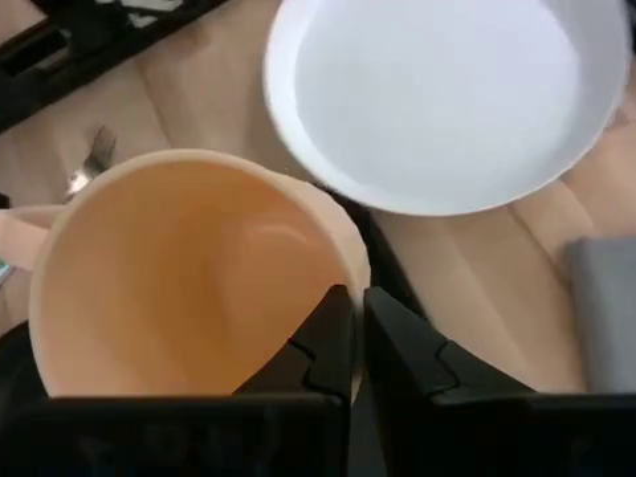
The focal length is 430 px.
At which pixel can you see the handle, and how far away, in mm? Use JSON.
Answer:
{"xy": [3, 231], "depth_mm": 126}

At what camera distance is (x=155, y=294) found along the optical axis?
0.478 ft

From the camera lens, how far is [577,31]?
314 mm

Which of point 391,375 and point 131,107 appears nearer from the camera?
point 391,375

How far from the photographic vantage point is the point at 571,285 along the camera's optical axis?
277 mm

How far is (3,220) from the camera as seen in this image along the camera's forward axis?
0.126m

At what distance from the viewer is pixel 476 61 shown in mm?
333

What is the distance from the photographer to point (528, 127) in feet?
1.022

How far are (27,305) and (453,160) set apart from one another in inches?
14.63

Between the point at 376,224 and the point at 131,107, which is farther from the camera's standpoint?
the point at 131,107

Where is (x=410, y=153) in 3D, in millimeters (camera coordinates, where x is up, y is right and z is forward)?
(65, 70, 328)

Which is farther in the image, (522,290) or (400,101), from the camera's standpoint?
(400,101)

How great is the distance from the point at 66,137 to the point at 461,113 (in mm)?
355

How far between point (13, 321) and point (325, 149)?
30.2 cm

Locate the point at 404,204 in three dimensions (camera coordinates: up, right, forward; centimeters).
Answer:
(2.4, 6.3, 31.0)

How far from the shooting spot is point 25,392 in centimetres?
34.9

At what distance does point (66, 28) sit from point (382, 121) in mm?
279

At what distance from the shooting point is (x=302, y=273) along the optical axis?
15.6 centimetres
